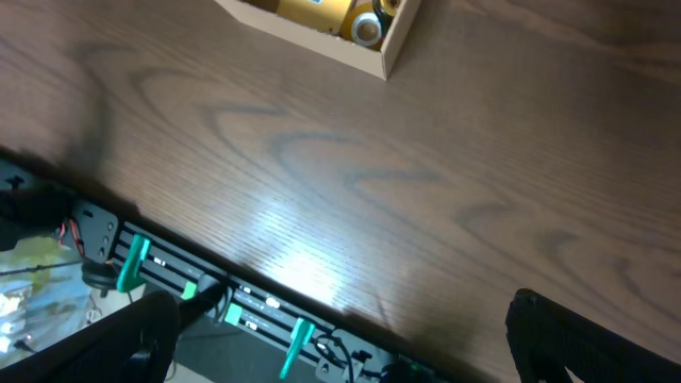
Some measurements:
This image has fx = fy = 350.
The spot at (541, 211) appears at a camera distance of 37.9 centimetres.
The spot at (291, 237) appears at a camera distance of 42.8 centimetres.
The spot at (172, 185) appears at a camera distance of 44.8 centimetres.
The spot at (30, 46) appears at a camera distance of 46.6 centimetres.
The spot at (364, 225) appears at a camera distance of 41.2 centimetres.
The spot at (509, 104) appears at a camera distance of 37.6 centimetres.
